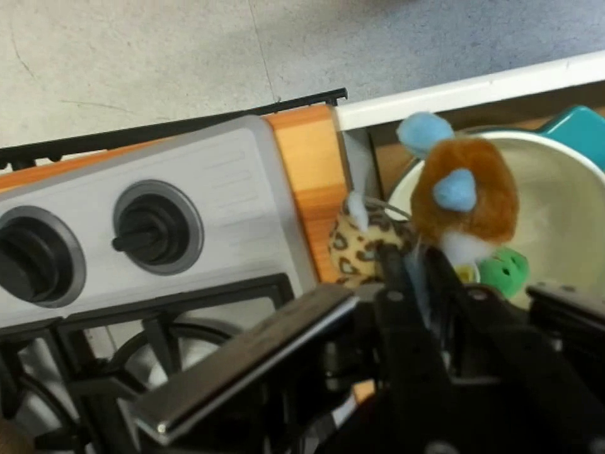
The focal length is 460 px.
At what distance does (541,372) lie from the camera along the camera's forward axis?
8.3 cm

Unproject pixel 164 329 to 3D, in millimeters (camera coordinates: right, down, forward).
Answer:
(-69, 52, 239)

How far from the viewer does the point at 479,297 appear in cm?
12.2

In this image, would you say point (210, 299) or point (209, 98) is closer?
point (210, 299)

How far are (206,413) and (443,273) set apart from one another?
3.20 inches

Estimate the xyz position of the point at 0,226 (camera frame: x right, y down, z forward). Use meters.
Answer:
(-0.169, 0.000, 0.275)

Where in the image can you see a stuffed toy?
(481, 170)

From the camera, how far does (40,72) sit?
3.135 ft

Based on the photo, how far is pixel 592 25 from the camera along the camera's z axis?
644mm

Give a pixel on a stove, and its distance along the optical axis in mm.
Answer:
(232, 170), 222 mm

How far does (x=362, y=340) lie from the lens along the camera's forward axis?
11.7 centimetres

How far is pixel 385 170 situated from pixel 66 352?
222 millimetres

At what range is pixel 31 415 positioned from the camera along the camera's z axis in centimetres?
30.9

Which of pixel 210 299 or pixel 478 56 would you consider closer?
pixel 210 299

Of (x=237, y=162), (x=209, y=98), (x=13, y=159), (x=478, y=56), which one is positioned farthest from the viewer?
(x=209, y=98)

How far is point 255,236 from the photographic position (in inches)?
8.94

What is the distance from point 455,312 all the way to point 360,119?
0.428 ft

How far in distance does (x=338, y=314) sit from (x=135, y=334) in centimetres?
18.9

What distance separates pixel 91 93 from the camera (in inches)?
36.73
